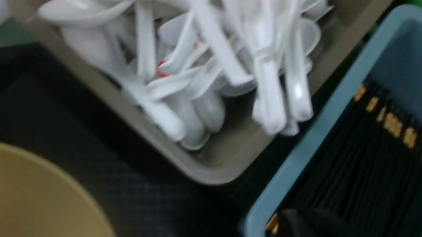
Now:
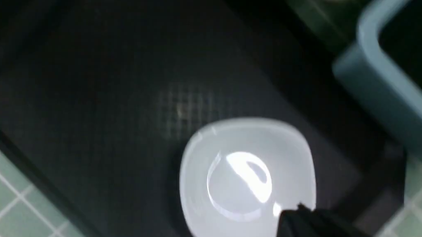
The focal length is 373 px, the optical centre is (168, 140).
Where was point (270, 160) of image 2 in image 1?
out of view
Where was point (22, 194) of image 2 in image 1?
out of view
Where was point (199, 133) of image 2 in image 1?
out of view
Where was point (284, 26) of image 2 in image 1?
[185, 191]
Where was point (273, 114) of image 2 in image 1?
out of view
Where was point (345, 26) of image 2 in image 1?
[247, 184]
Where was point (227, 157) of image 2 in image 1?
out of view
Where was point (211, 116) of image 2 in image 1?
out of view
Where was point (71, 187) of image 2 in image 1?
out of view
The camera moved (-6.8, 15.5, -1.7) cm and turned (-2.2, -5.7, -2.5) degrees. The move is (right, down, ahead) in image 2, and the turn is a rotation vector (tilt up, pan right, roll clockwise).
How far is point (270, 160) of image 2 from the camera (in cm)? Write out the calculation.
Match in image 1: out of view, so can't triangulate
Depth by eye ≈ 36.6 cm
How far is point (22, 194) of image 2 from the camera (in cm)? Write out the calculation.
Match in image 1: out of view, so can't triangulate
Depth by eye ≈ 35.0 cm
